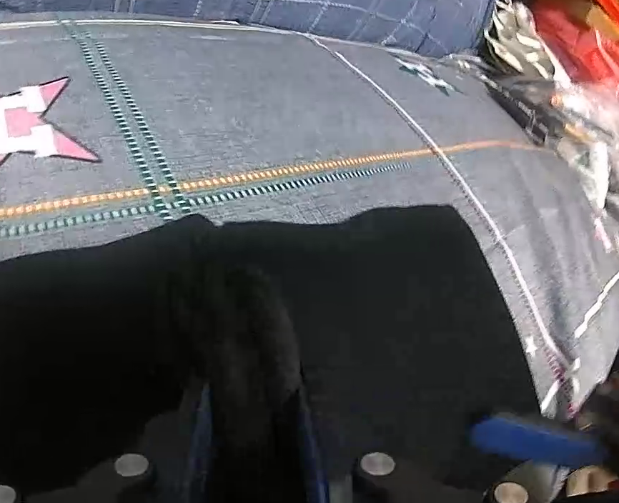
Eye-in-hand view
Input: Verify: the grey patterned bedsheet located at [259, 118] has smaller depth from the camera than pixel [421, 408].
(A) No
(B) Yes
Output: (A)
Input: Measure pixel [95, 389] to the grey patterned bedsheet located at [259, 118], straight line.
(A) 0.20 metres
(B) 0.11 metres
(C) 0.62 metres
(D) 0.35 metres
Output: (A)
Input: If you measured straight from pixel [576, 247] to pixel [184, 502] with a ruler, what would you get?
(A) 0.49 metres
(B) 0.33 metres
Output: (A)
Input: Tell me the distance between the camera and pixel [576, 247].
(A) 0.92 metres
(B) 0.43 metres
Output: (B)
Input: Which object, pixel [379, 296] or pixel [184, 502], has more distance to the camera?
(A) pixel [184, 502]
(B) pixel [379, 296]
Output: (B)
